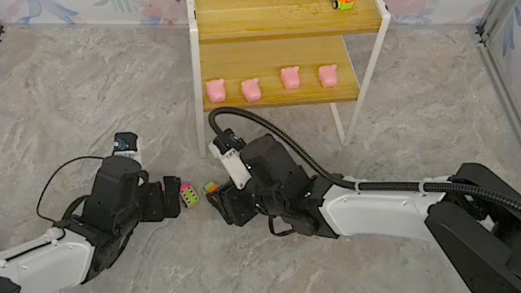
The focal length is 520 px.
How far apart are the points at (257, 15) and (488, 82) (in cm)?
65.5
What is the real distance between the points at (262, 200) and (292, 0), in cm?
31.4
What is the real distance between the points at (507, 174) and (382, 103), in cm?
26.5
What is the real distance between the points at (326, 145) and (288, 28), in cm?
35.2
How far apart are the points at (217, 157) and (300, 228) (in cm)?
19.6
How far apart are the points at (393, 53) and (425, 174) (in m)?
0.310
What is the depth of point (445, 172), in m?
0.990
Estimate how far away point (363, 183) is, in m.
0.635
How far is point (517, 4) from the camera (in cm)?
115.1
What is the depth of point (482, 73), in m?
1.145
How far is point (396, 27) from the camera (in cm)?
124.4
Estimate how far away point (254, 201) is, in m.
0.803
